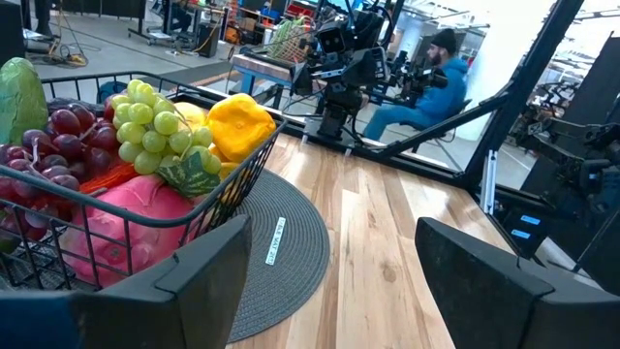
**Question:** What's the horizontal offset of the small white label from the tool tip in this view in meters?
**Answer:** left: 0.056 metres

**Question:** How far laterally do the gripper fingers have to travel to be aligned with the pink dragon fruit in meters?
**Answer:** left: 0.143 metres

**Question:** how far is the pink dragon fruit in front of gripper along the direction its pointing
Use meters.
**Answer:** ~0.128 metres

